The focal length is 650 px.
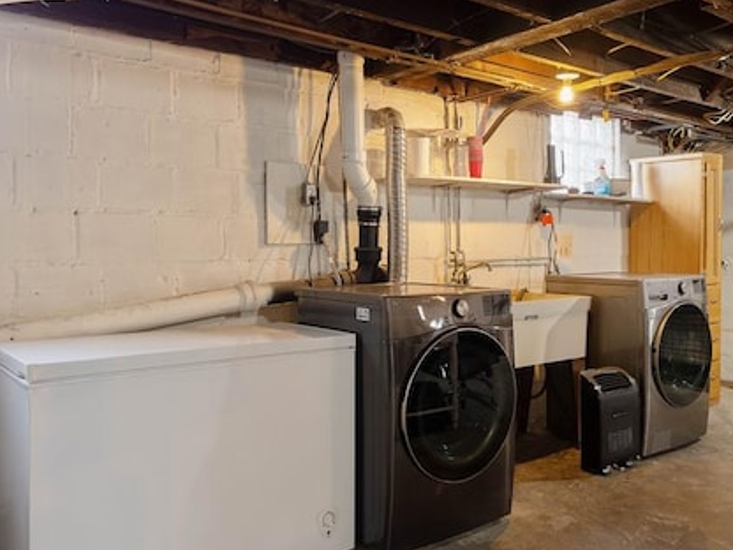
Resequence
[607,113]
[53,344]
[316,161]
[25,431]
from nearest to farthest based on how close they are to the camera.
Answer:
[25,431]
[53,344]
[316,161]
[607,113]

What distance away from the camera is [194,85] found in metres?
2.81

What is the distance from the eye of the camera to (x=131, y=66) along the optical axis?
2.66 m

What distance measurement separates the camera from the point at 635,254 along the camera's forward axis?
4.76 meters

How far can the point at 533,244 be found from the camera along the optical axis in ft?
13.5

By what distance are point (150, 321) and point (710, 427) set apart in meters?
3.37

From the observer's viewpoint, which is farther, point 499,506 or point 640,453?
point 640,453

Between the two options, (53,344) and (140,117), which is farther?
(140,117)

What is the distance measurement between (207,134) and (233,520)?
5.19 feet

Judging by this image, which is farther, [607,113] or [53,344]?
[607,113]

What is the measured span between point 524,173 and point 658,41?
4.52 ft

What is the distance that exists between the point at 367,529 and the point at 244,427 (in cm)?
66

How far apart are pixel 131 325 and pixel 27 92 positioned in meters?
0.92

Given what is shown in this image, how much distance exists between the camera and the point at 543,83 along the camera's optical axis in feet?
10.8

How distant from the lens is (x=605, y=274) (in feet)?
14.2

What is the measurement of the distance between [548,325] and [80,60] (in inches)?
97.5

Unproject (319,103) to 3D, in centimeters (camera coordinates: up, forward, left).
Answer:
(82, 316, 22)

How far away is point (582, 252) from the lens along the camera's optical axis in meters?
4.46

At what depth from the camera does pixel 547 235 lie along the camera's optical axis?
4207 millimetres

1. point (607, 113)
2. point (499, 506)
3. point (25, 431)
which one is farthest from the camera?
point (607, 113)

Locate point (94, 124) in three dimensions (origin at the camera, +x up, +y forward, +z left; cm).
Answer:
(58, 259, 104)

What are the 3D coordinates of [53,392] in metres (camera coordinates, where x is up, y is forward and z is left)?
(-0.32, 1.82, 0.84)

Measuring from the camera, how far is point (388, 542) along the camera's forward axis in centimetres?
234
